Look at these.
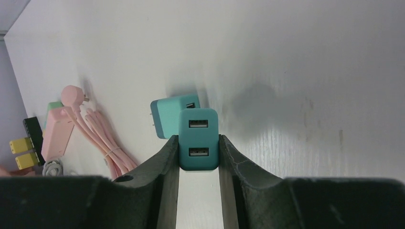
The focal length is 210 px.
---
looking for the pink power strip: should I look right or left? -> left
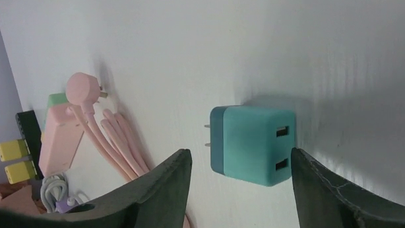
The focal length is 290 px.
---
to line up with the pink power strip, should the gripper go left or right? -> left
